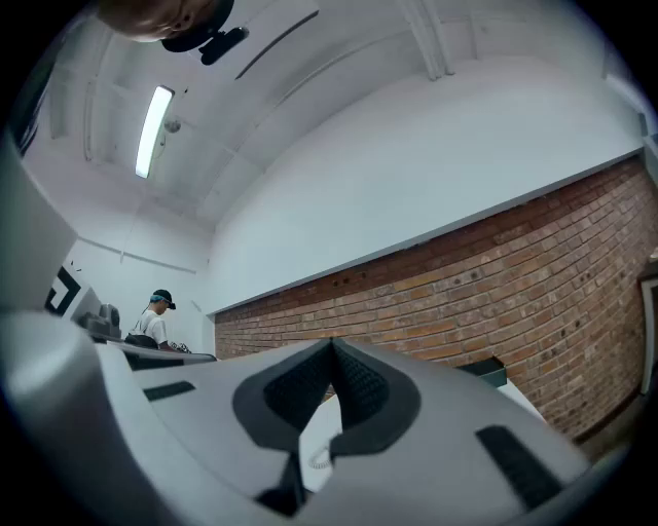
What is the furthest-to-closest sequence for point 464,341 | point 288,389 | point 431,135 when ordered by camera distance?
point 431,135
point 464,341
point 288,389

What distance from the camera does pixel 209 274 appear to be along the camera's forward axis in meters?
2.34

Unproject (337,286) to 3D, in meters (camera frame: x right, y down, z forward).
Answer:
(0.046, 0.150, 0.970)

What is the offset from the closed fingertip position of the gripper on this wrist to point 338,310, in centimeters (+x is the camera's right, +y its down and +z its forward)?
(5.8, 24.3, 81.7)

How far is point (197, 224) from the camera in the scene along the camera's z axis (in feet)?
8.60

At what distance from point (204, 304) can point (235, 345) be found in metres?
1.27

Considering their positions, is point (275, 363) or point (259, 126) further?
point (259, 126)

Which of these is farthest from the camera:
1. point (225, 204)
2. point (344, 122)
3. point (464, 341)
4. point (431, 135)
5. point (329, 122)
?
point (225, 204)

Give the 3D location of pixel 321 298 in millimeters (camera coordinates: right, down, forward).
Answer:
(-61, 242, 1022)

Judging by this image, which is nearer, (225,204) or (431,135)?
(431,135)

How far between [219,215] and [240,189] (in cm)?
87.0

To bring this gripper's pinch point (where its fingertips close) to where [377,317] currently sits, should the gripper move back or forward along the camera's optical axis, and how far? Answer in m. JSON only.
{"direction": "forward", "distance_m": 0.672}

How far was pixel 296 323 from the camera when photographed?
1.09 meters

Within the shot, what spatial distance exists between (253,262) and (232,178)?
1669 mm

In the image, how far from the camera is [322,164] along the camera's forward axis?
117.6cm

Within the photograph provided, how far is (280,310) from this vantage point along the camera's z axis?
1.22 metres

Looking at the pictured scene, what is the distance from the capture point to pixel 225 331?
5.915ft

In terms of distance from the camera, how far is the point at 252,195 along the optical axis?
6.375 ft

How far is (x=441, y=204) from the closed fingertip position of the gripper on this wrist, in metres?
0.77

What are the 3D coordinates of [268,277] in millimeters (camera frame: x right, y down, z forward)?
(-489, 124, 1183)

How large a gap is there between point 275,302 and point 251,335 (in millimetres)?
525

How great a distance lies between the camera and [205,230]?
8.847 ft

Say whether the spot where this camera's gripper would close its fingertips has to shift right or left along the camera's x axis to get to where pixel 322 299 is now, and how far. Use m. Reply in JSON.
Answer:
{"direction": "left", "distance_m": 0.047}

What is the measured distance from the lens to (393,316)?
0.73 m

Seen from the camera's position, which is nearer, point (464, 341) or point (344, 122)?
point (464, 341)

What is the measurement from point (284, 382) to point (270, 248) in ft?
4.31

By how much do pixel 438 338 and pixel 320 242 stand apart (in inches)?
32.04
